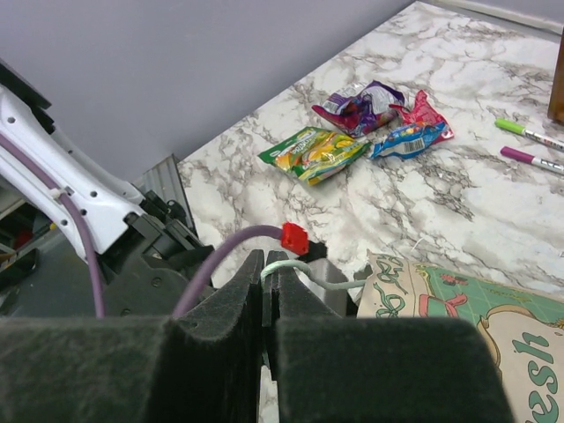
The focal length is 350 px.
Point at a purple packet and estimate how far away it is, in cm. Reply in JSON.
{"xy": [357, 114], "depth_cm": 61.2}
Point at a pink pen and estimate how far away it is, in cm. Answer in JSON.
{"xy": [508, 152], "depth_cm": 48.1}
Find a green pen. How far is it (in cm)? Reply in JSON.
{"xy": [512, 127], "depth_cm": 50.3}
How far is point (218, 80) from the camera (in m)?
0.803
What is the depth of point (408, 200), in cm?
51.6
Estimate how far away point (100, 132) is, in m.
0.783
